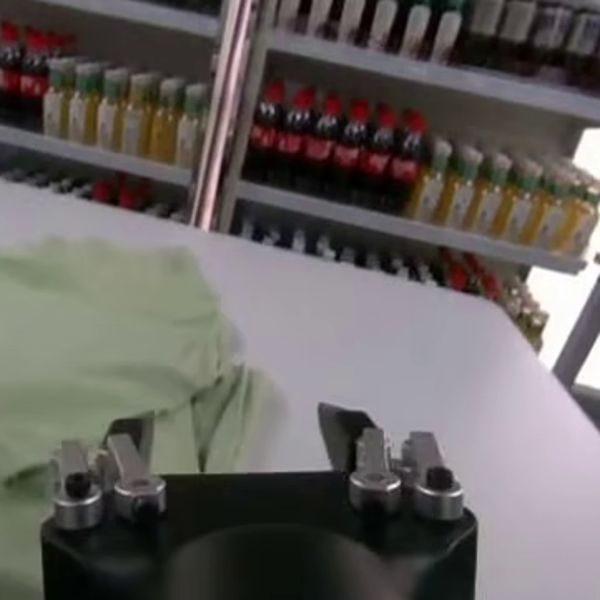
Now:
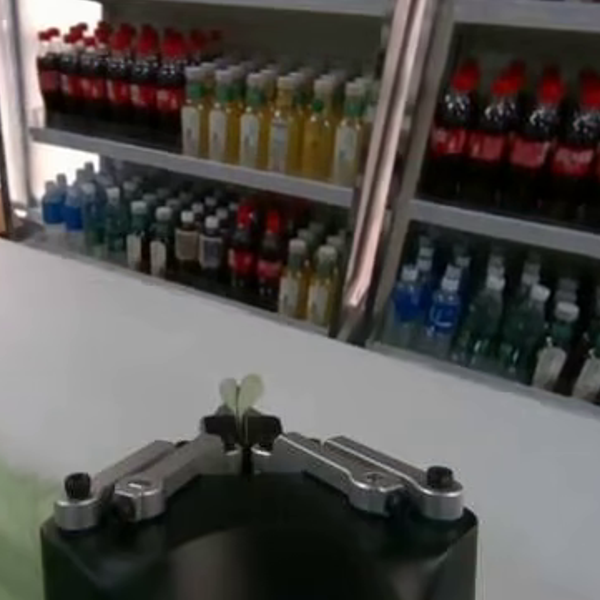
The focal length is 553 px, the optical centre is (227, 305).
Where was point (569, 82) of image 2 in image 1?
[344, 103]
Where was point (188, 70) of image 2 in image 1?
[50, 61]
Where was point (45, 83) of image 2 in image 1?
out of view
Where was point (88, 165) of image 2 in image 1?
out of view
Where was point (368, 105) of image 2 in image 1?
[203, 106]
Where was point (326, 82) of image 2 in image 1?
[170, 83]
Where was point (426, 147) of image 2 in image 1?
[247, 141]
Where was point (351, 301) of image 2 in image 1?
hidden
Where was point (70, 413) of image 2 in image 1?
[29, 246]
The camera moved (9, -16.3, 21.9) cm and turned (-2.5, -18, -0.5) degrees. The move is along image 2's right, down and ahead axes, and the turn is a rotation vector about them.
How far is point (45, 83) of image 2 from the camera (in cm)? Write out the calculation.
Same point in image 1: out of view, so can't triangulate
Depth by eye ≈ 137.8 cm
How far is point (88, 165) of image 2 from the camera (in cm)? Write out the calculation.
Same point in image 1: out of view, so can't triangulate
Depth by eye ≈ 163.0 cm
